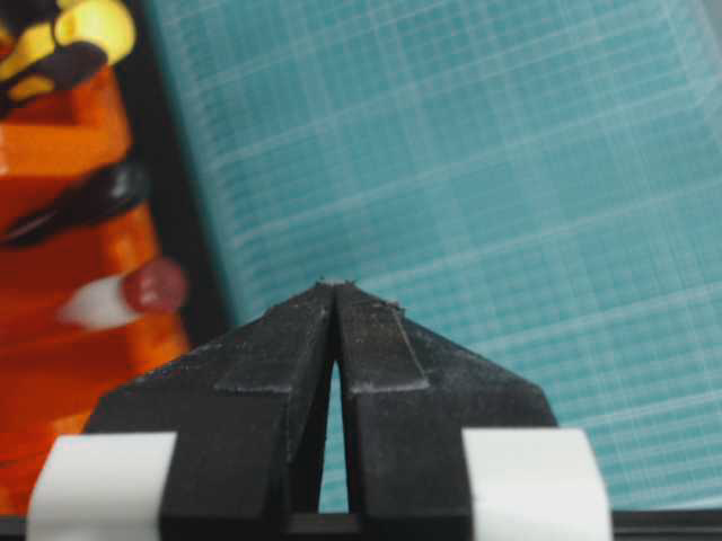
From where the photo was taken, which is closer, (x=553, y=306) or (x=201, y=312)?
(x=553, y=306)

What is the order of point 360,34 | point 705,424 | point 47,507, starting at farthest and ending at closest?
point 360,34 > point 705,424 > point 47,507

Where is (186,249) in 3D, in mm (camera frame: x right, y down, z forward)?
(-100, -10, 445)

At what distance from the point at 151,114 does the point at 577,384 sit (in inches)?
11.93

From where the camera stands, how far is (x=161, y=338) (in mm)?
271

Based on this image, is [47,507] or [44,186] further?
[44,186]

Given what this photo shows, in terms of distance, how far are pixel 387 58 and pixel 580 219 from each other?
0.142 metres

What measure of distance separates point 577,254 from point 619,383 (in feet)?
0.227

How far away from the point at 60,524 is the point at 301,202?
36.4 cm

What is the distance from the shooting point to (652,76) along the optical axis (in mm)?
369

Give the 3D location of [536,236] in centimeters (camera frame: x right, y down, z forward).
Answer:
(10.0, -1.6, 38.0)

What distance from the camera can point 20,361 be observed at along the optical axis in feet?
1.057

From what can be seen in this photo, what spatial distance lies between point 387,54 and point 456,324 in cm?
15.9

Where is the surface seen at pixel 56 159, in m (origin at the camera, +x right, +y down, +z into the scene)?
(-0.106, -0.039, 0.262)

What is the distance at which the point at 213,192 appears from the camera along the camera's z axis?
441 mm

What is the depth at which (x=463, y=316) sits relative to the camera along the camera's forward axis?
38.9 cm

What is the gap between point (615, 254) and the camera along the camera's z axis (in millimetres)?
367

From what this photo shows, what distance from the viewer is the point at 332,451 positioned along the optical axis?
1.349 feet

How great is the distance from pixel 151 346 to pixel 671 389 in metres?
0.252

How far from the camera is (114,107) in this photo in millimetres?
291

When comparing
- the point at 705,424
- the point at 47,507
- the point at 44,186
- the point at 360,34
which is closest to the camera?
the point at 47,507

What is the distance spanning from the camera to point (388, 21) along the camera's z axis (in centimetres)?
41.4

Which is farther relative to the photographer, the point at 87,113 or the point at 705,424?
the point at 705,424
